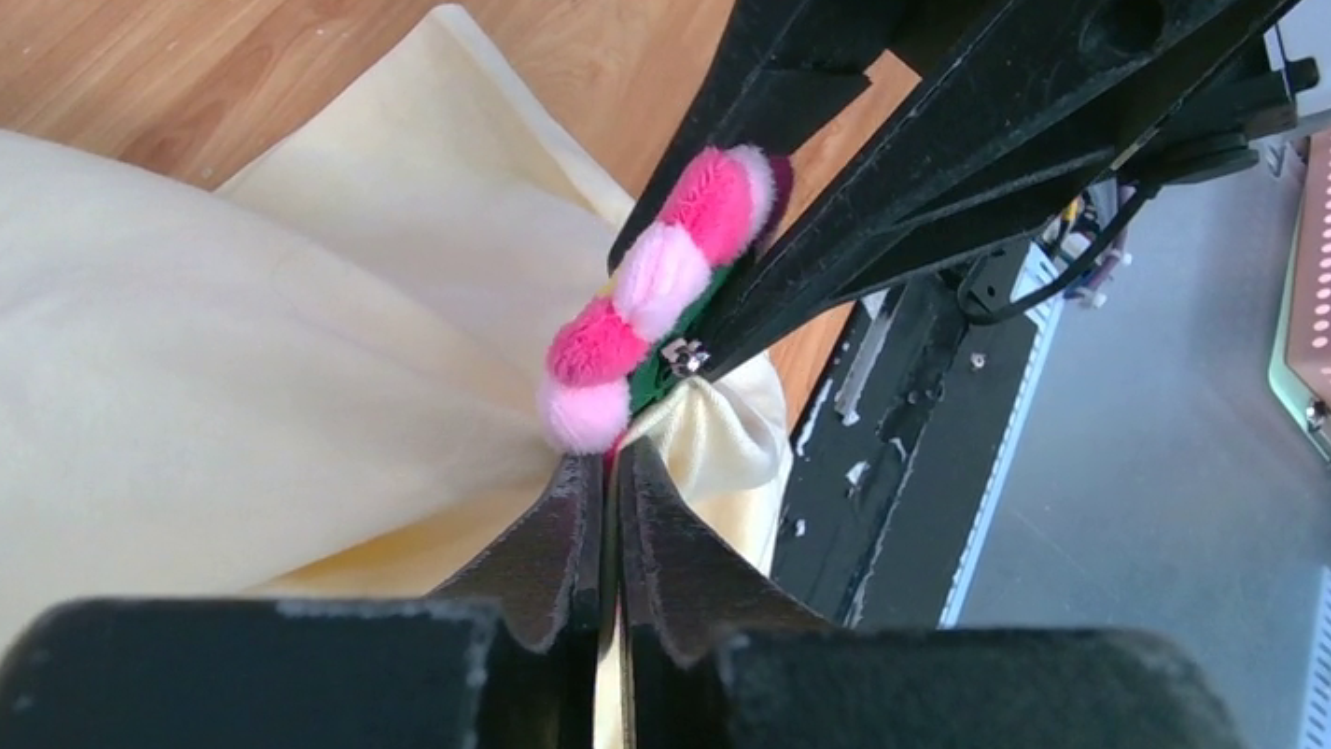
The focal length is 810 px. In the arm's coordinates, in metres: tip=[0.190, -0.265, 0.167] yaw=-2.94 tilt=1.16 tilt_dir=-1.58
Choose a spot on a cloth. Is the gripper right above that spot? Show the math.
Cloth: at (174, 391)
Going straight down, the gripper lands at: (417, 485)
Error right in the picture ~ -0.076 m
Error up in the picture ~ 0.014 m
Picture right, in the arm's axes = (cos(yaw), sin(yaw)) = (cos(-2.94), sin(-2.94)) = (-0.980, -0.200)
Picture up, in the arm's axes = (-sin(yaw), cos(yaw)) = (0.200, -0.980)
Move = error right * picture right + error up * picture up = -0.076 * (-0.980, -0.200) + 0.014 * (0.200, -0.980) = (0.077, 0.001) m
New position = tip + move = (0.190, -0.265) + (0.077, 0.001) = (0.267, -0.264) m
Length of the move = sqrt(0.077**2 + 0.001**2) = 0.077 m
Lined up (within 0.02 m)? 0.077 >= 0.02, so no
